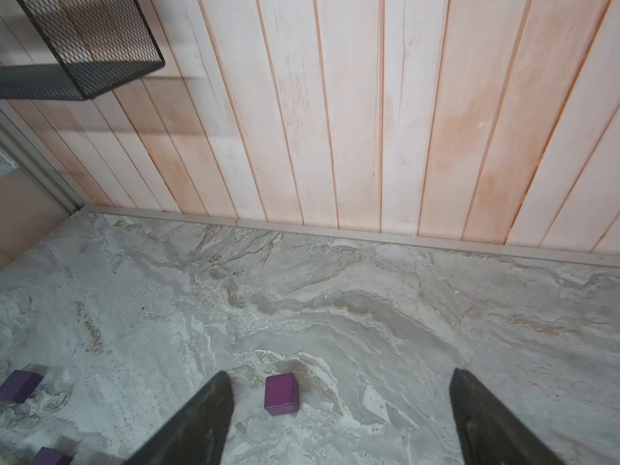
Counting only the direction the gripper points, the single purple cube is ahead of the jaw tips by 12 cm.
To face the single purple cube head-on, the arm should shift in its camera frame down.
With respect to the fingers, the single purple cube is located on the left.
